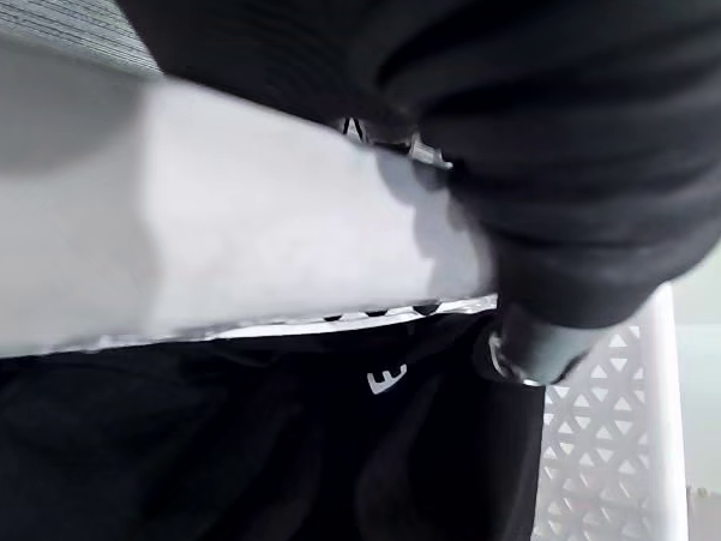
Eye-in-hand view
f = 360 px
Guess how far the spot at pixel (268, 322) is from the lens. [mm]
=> It's 60 mm away.
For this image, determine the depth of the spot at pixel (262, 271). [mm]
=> 55 mm or so.
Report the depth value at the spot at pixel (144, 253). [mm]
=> The spot at pixel (144, 253) sits about 47 mm away.
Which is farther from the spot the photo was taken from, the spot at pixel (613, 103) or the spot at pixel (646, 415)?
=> The spot at pixel (646, 415).
